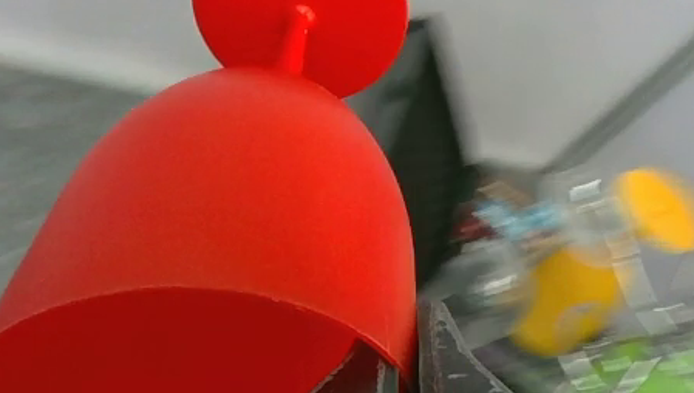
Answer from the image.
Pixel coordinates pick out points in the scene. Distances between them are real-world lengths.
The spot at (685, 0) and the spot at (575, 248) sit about 0.61 m from each other.
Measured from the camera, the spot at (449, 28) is 0.81 m away.
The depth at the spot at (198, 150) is 0.12 m.
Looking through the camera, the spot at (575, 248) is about 0.39 m away.
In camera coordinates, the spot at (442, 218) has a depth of 0.80 m.
